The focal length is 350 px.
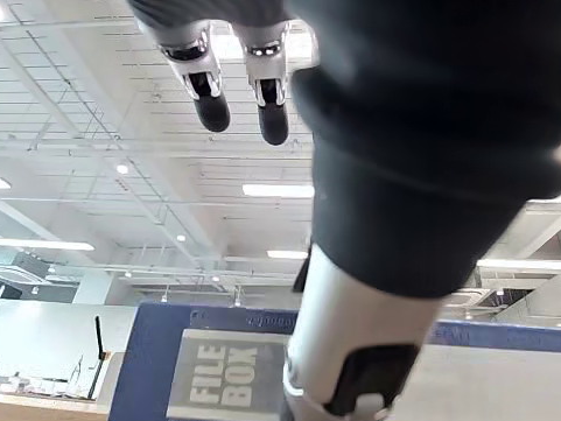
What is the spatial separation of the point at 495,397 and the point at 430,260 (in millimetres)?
96

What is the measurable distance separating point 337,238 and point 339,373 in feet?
0.096

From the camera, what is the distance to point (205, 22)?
0.313 feet

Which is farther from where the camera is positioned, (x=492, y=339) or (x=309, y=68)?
(x=492, y=339)

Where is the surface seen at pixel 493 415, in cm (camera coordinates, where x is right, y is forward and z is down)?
(7.2, 11.5, 6.9)

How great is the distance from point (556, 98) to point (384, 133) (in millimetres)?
22

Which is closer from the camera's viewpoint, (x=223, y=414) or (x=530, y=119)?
(x=530, y=119)

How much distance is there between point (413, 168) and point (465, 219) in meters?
0.014

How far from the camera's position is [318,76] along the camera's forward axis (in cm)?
5.3

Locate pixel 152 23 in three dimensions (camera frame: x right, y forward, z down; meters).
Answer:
(-0.030, 0.088, -0.045)

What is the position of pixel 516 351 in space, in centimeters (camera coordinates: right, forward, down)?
(8.5, 12.2, 5.1)

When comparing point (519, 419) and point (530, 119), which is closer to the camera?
point (530, 119)

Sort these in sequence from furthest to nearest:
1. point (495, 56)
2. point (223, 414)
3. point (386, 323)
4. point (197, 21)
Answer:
point (223, 414), point (197, 21), point (386, 323), point (495, 56)

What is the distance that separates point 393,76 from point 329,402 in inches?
2.52

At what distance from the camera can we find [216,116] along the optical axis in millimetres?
191

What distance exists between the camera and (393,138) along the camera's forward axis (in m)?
0.046

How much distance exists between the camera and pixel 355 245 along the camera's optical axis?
5.8 centimetres

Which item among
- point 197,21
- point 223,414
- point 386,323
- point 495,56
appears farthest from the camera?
point 223,414

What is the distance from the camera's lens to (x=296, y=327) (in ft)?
0.256

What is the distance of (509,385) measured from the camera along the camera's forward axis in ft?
0.385

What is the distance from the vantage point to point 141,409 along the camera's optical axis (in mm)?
120

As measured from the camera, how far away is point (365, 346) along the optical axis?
0.066m

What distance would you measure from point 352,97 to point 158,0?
55 millimetres
